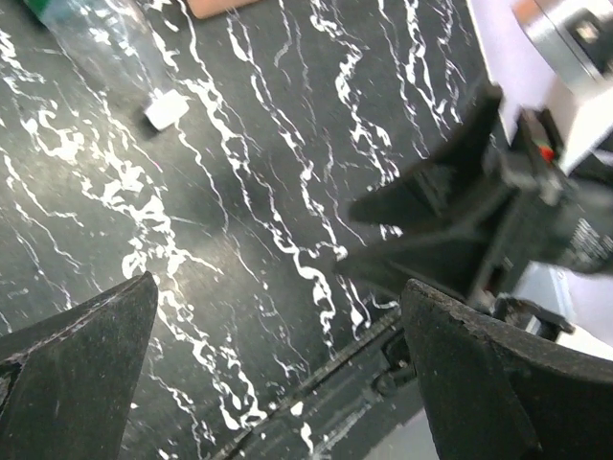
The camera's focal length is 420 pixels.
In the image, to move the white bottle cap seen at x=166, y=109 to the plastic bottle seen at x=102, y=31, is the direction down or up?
up
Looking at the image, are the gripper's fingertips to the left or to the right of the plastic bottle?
right
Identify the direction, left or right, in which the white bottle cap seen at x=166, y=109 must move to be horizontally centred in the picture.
right
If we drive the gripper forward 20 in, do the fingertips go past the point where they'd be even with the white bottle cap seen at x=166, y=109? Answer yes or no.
Yes
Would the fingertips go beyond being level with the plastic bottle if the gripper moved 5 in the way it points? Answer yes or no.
No
